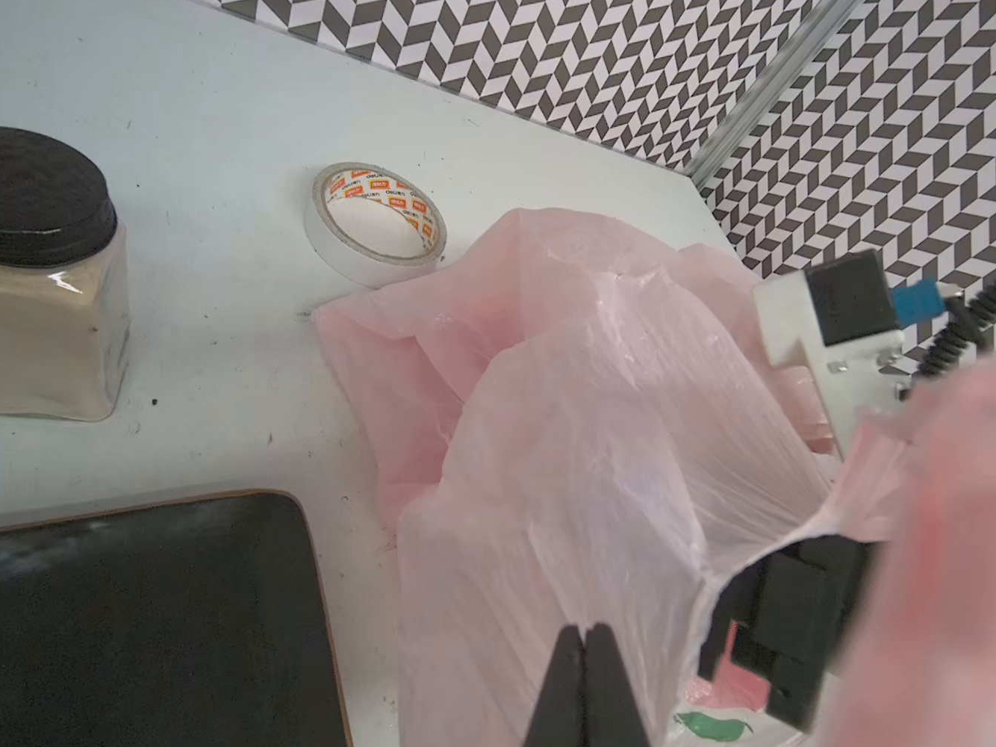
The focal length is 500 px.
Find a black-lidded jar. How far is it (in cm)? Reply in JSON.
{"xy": [12, 263], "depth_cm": 15.4}
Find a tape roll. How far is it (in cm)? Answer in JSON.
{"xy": [350, 179], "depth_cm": 36.2}
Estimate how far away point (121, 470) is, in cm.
21.6
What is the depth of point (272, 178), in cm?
34.6
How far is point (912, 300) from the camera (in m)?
0.188
